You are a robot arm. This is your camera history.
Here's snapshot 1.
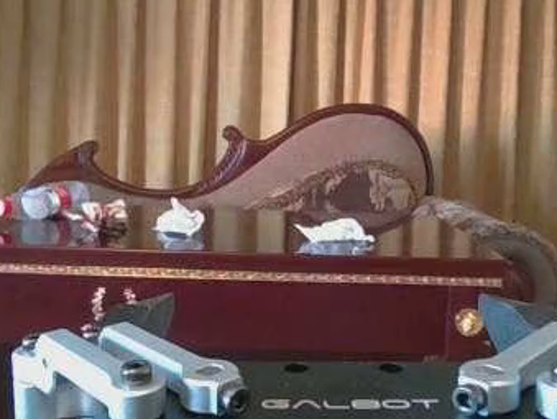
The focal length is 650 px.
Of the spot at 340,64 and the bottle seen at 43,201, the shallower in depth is the bottle seen at 43,201.
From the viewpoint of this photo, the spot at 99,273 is 3.2ft away.
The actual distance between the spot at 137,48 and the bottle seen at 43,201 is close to 6.6ft.
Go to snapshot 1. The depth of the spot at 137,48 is 9.9ft.
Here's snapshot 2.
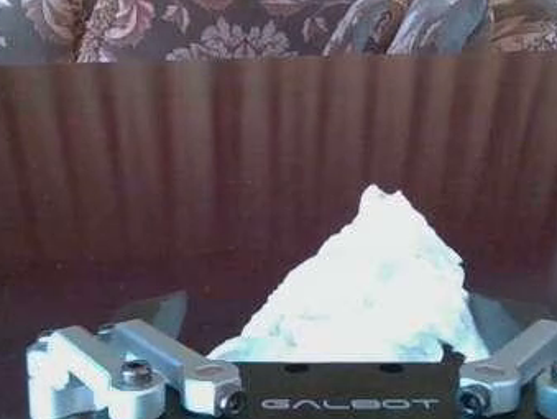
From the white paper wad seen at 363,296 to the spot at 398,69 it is 1.0ft.
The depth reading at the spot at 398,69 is 1.6ft.
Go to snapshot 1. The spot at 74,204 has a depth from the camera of 4.0ft.
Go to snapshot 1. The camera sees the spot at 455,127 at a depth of 10.3ft.
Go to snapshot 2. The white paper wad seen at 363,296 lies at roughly 0.8ft from the camera.
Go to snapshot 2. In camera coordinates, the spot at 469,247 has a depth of 1.0ft.
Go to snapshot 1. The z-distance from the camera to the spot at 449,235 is 3.8ft.
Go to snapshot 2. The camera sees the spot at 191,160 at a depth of 1.2ft.
